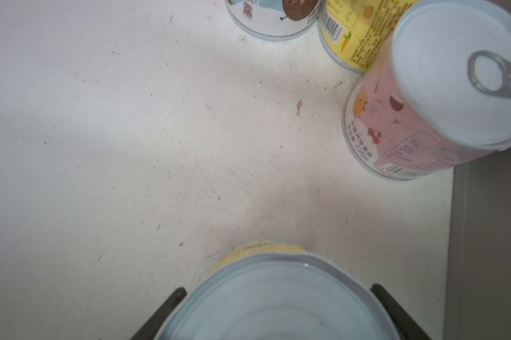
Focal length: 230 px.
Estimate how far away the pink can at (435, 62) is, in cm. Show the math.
True span ≈ 7.4 cm
Endpoints: (416, 3), (467, 162)
Apparent span = √((467 - 416)² + (162 - 3)²) = 167 px
Distance from the camera = focal length × true span / apparent span = 230 × 7.4 / 167 = 10.2 cm
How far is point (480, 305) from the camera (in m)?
0.12
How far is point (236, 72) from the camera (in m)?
0.16
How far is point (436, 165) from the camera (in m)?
0.12
